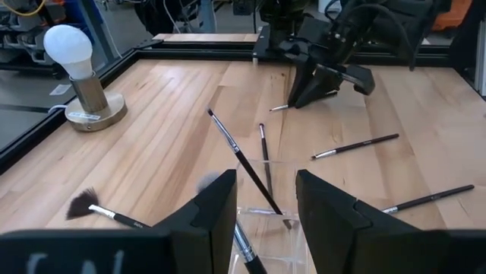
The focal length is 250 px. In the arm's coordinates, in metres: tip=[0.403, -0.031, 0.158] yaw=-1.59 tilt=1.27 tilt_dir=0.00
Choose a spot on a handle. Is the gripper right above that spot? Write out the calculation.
Handle: pixel (120, 218)
Going straight down, the gripper lands: below the image
Gap right in the image ≈ -0.161 m
Gap up in the image ≈ 0.092 m
Image right, in the arm's axes = (cos(yaw), sin(yaw)) = (cos(-1.59), sin(-1.59)) = (-0.019, -1.000)
Image up, in the arm's axes = (-sin(yaw), cos(yaw)) = (1.000, -0.019)
Move = gap right × image right + gap up × image up = -0.161 × (-0.019, -1.000) + 0.092 × (1.000, -0.019) = (0.095, 0.159) m
New position = tip + move = (0.403, -0.031) + (0.095, 0.159) = (0.498, 0.128) m
Distance to move = √(0.095² + 0.159²) = 0.185 m
Lined up (within 0.02 m)? 0.185 ≥ 0.02, so no
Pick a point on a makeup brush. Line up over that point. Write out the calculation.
Makeup brush: pixel (85, 204)
Going straight down, the gripper lands: below the image
Gap right in the image ≈ -0.215 m
Gap up in the image ≈ 0.115 m
Image right, in the arm's axes = (cos(yaw), sin(yaw)) = (cos(-1.59), sin(-1.59)) = (-0.019, -1.000)
Image up, in the arm's axes = (-sin(yaw), cos(yaw)) = (1.000, -0.019)
Move = gap right × image right + gap up × image up = -0.215 × (-0.019, -1.000) + 0.115 × (1.000, -0.019) = (0.119, 0.213) m
New position = tip + move = (0.403, -0.031) + (0.119, 0.213) = (0.522, 0.182) m
Distance to move = √(0.119² + 0.213²) = 0.244 m
Lined up to begin with (within 0.02 m)? 0.244 ≥ 0.02, so no
